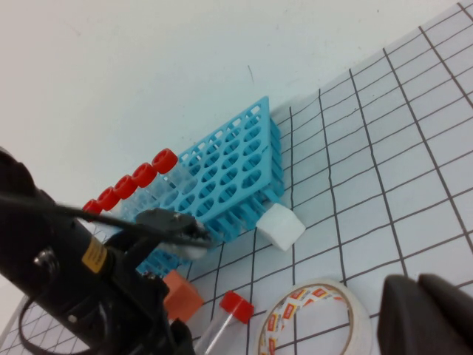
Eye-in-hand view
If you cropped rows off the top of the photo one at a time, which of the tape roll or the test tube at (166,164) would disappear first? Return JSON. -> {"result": "the test tube"}
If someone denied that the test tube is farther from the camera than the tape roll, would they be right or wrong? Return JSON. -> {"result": "wrong"}
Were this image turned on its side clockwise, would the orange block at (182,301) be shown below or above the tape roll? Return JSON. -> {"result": "above"}
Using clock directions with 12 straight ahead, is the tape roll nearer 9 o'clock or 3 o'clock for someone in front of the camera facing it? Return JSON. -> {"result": "9 o'clock"}
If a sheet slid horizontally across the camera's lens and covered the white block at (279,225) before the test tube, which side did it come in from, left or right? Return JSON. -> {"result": "right"}
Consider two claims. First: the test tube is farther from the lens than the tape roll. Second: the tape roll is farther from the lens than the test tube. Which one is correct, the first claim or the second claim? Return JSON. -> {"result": "the first claim"}
